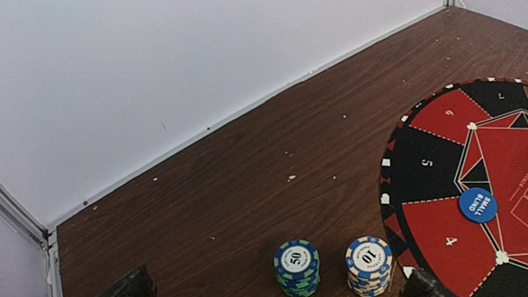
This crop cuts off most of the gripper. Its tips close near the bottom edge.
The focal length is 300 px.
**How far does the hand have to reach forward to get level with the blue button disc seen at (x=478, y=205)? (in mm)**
165 mm

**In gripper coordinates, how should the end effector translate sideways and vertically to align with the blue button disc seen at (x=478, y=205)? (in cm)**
23.0 cm to the right; 10.5 cm down

